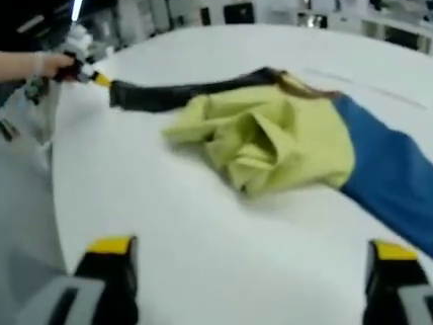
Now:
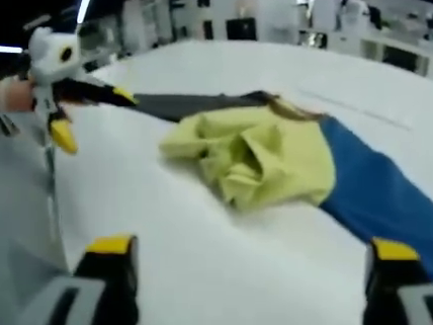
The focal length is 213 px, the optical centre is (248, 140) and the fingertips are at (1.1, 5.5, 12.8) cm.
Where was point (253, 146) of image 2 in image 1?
[265, 126]
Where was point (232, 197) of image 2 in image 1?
[243, 183]
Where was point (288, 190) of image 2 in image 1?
[305, 173]
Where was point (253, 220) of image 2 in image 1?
[266, 207]
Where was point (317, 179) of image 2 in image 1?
[335, 160]
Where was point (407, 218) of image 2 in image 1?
[429, 199]
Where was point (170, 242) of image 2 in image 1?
[176, 236]
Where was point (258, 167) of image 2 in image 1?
[271, 149]
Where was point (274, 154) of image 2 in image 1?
[288, 134]
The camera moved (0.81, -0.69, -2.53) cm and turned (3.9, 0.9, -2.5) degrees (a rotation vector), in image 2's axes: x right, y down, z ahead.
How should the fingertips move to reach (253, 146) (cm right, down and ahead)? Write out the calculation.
Match in image 1: (265, 126)
Lens distortion: small
With the camera's turn undone = (265, 126) rotated by (-3.9, -0.9, 2.5) degrees = (262, 141)
Parallax in x = 262 - 253 = 9 px, too small to triangulate
Estimated depth ≈ 22.6 cm
Right of the camera = (x - centre x) × depth / focal length = (253 - 248) × 22.6 / 213 = 0.5 cm
Down from the camera = (y - centre y) × depth / focal length = (146 - 140) × 22.6 / 213 = 0.6 cm
From the fingertips = (right, down, depth) - fingertips = (0.5, 0.6, 22.6) - (1.1, 5.5, 12.8) = (-0.6, -4.9, 9.8) cm
If I closed now, would that point be between the fingertips? no
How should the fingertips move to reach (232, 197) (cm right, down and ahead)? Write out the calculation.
Match in image 1: (243, 183)
Lens distortion: small
With the camera's turn undone = (243, 183) rotated by (-3.9, -0.9, 2.5) degrees = (237, 198)
Parallax in x = 237 - 232 = 5 px, too small to triangulate
Estimated depth ≈ 23.0 cm
Right of the camera ≈ -1.8 cm
Down from the camera ≈ 6.4 cm
From the fingertips = (right, down, depth) - fingertips = (-1.8, 6.4, 23.0) - (1.1, 5.5, 12.8) = (-2.9, 0.9, 10.2) cm
If I closed now, would that point be between the fingertips? no
